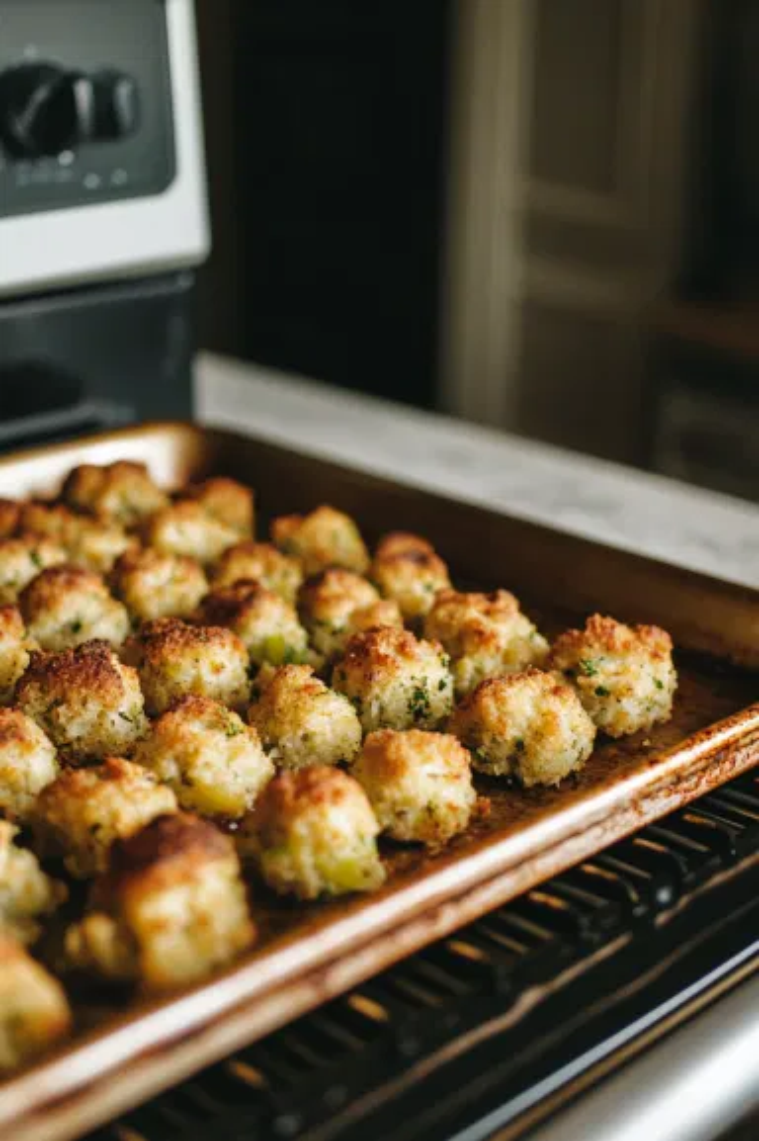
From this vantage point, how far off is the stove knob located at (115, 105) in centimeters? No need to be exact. 124 centimeters.
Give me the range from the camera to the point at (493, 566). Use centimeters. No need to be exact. 118 centimeters.
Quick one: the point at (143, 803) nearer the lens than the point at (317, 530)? Yes.
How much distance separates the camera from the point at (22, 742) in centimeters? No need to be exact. 93 centimeters.
